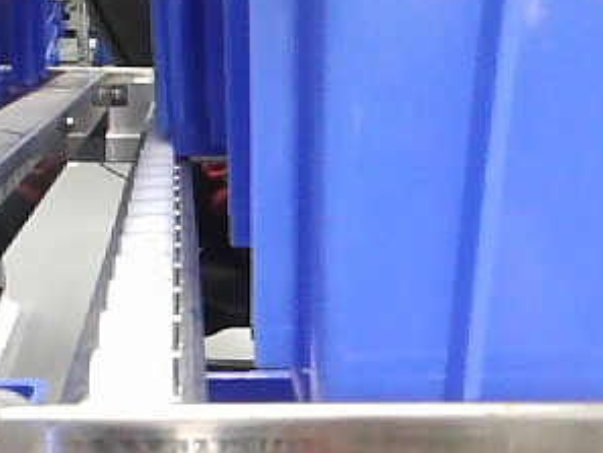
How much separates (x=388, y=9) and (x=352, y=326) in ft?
0.21

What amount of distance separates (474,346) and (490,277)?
15 mm

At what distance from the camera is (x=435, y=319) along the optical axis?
0.688ft

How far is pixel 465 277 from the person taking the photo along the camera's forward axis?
206 millimetres

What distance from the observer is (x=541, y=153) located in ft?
0.66

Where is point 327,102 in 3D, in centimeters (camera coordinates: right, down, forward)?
(0.5, -2.4, 20.0)

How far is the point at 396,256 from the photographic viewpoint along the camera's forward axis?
0.678ft

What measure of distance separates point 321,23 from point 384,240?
1.77 inches

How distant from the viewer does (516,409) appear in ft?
0.64

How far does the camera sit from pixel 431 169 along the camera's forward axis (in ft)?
0.66

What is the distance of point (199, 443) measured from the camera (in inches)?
7.48

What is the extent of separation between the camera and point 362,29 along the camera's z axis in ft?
0.64

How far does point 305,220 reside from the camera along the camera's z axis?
226 millimetres

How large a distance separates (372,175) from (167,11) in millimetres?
391

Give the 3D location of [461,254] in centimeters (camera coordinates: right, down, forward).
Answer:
(3.3, 0.6, 20.7)

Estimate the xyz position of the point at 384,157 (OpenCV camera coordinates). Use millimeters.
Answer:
(16, -14, 200)

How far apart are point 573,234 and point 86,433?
10.4 cm
